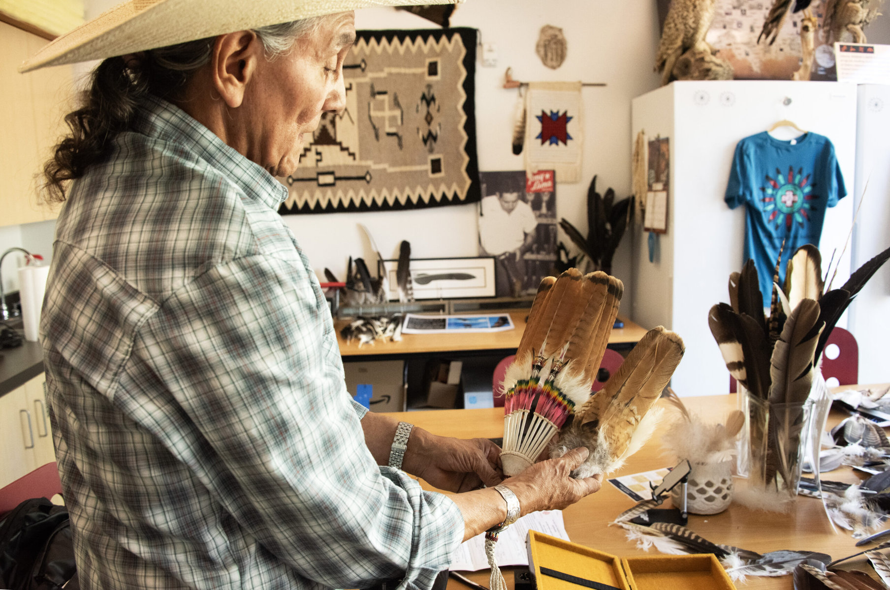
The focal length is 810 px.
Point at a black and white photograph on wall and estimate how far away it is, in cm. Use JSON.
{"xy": [518, 228], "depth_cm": 373.6}
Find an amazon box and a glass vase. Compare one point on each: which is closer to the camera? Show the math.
Amazon box: pixel (378, 383), depth: about 346.9 cm
Glass vase: pixel (781, 437), depth: about 171.0 cm
Depths: 171.0 < 346.9
Closer to the camera: glass vase
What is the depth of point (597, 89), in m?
3.65
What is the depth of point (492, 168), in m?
3.70
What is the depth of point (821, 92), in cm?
320.1
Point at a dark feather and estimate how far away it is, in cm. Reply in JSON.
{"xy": [795, 355], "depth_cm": 165.9}
